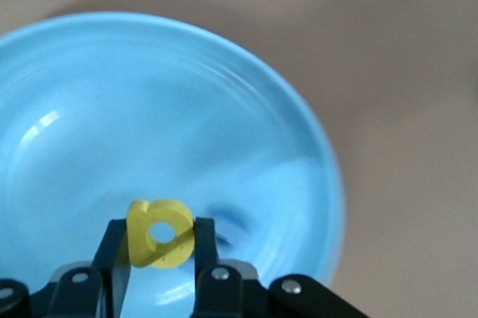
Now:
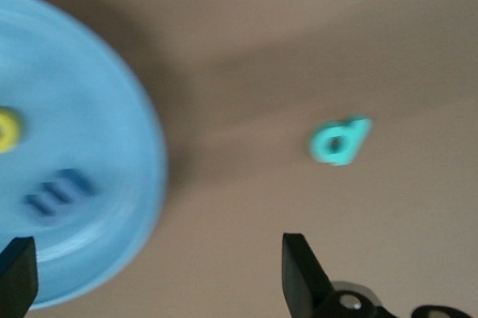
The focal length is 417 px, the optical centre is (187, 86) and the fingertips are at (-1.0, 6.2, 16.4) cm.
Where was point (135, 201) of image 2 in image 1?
[309, 212]
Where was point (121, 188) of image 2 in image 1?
[284, 206]
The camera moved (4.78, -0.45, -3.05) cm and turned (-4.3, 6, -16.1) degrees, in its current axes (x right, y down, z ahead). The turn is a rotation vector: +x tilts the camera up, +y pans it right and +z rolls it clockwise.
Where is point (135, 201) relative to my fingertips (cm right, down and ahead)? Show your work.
In image 1: (309, 212)
Lens distortion: small
With the camera's turn undone = (309, 212) rotated by (4.3, -6, 16.1) degrees = (228, 198)
Parallax in x = 228 - 135 = 93 px
Pixels from centre = 228 - 187 = 41 px
Depth = (focal length * move right - pixels from centre * move ahead) / parallax = (417 * 4.78 - 41 * (-3.05)) / 93 = (1993.26 - (-125.05)) / 93 = 2118.31 / 93 = 22.8 cm
Right of the camera = (x - centre x) * depth / focal length = (135 - 187) * 22.8 / 417 = -2.8 cm
Down from the camera = (y - centre y) * depth / focal length = (201 - 86) * 22.8 / 417 = 6.3 cm
Offset = (right, down, depth) - fingertips = (-2.8, 6.3, 22.8) - (-1.0, 6.2, 16.4) = (-1.8, 0.1, 6.4) cm
Between the fingers? no
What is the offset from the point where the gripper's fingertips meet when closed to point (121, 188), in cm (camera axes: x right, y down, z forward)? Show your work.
In image 1: (284, 206)
Lens distortion: small
With the camera's turn undone = (284, 206) rotated by (4.3, -6, 16.1) degrees = (207, 187)
Parallax in x = 207 - 121 = 86 px
Pixels from centre = 207 - 187 = 20 px
Depth = (focal length * move right - pixels from centre * move ahead) / parallax = (417 * 4.78 - 20 * (-3.05)) / 86 = (1993.26 - (-61)) / 86 = 2054.26 / 86 = 23.9 cm
Right of the camera = (x - centre x) * depth / focal length = (121 - 187) * 23.9 / 417 = -3.8 cm
Down from the camera = (y - centre y) * depth / focal length = (188 - 86) * 23.9 / 417 = 5.8 cm
Offset = (right, down, depth) - fingertips = (-3.8, 5.8, 23.9) - (-1.0, 6.2, 16.4) = (-2.8, -0.4, 7.5) cm
Between the fingers? no
